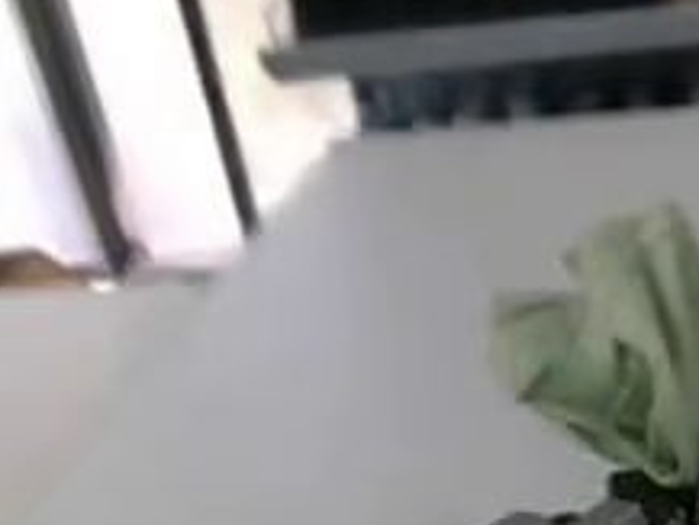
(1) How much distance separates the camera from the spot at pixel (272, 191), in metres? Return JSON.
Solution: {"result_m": 1.852}
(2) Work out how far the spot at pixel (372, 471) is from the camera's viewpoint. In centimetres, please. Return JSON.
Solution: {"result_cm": 38.5}
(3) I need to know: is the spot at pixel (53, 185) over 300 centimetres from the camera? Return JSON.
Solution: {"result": false}
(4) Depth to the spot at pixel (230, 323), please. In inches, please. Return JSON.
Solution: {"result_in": 20.1}
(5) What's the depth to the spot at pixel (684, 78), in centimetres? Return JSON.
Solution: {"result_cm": 130.3}
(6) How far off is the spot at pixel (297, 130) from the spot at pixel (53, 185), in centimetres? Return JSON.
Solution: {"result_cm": 64.3}
